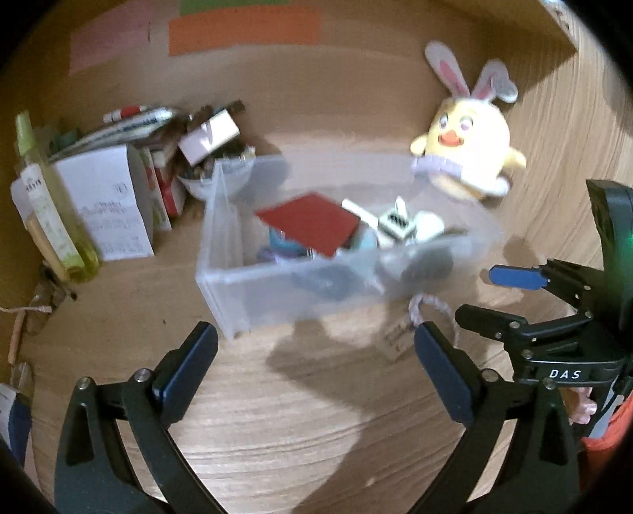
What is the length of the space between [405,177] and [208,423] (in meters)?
0.34

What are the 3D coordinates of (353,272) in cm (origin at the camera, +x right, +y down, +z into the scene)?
(2.4, 1.0, 15.7)

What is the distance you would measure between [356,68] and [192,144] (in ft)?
0.85

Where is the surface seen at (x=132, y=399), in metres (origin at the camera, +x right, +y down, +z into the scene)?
(-0.056, 0.044, 0.048)

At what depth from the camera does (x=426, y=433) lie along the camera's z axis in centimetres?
12.7

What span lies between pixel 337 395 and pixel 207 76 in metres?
0.39

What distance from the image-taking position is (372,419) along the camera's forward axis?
13.8cm

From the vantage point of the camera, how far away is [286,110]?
310 mm

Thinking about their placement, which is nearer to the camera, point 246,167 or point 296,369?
point 296,369

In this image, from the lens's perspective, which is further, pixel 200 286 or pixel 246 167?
pixel 246 167

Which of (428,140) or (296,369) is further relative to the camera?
(428,140)

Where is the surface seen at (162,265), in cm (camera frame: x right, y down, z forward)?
(-16.6, 1.0, 22.5)

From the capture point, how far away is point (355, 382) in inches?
6.25

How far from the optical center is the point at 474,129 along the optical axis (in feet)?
0.86

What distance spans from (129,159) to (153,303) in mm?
138

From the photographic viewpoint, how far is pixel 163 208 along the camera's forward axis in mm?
247

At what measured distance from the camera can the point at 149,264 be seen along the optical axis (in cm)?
22.4

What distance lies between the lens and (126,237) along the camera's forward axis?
210 millimetres

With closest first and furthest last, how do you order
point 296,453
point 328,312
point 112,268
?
point 296,453 → point 328,312 → point 112,268

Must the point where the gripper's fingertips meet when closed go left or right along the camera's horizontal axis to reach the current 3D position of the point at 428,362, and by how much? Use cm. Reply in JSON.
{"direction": "right", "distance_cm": 4.8}

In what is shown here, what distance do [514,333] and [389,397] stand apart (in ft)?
0.32

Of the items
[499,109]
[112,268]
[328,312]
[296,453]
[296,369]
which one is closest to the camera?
[296,453]

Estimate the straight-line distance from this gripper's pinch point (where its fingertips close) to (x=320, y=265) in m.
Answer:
0.03

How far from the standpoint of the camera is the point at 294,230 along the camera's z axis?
0.14 metres

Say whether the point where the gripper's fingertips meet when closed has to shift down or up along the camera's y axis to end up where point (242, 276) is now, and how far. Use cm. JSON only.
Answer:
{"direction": "up", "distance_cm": 2.4}

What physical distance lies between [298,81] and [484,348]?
0.40m

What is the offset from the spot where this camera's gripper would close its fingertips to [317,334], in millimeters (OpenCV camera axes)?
(1, 27, 57)
